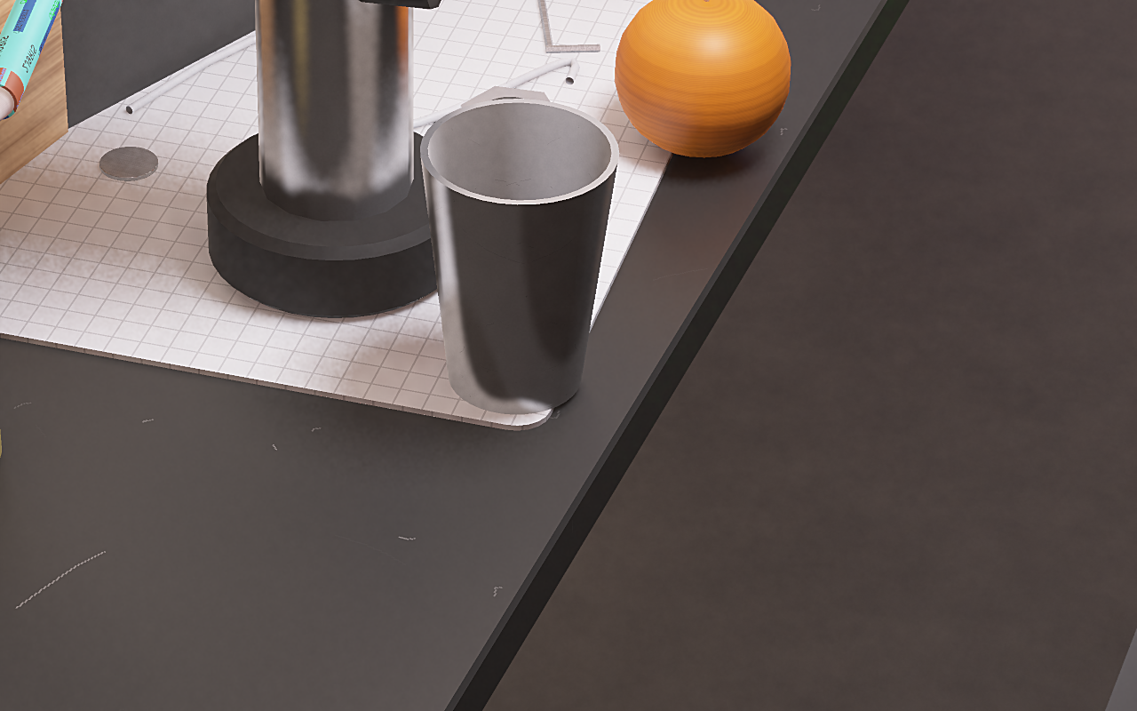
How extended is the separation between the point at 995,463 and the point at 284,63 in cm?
142.7

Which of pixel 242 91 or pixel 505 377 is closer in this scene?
pixel 505 377

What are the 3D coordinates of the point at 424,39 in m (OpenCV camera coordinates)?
(-0.066, -0.145, 1.660)

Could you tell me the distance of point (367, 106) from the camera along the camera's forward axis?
1442 millimetres

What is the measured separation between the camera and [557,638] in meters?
2.59

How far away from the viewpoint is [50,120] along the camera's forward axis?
1569 millimetres

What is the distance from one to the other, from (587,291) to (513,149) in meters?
0.07

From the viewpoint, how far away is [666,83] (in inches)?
60.61

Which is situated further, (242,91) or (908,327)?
(908,327)

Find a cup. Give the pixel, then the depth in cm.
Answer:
(517, 249), 136.7 cm

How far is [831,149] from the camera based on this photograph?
3.14m

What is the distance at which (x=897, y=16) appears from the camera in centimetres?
174.0

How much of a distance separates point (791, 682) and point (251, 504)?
48.31 inches

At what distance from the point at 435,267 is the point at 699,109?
186 mm

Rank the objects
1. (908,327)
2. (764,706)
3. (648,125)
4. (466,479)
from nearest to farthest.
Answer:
(466,479) < (648,125) < (764,706) < (908,327)

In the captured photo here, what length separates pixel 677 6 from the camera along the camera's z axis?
1.55 metres

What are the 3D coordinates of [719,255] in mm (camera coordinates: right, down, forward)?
(64, -42, 1524)

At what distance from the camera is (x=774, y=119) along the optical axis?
1.57m
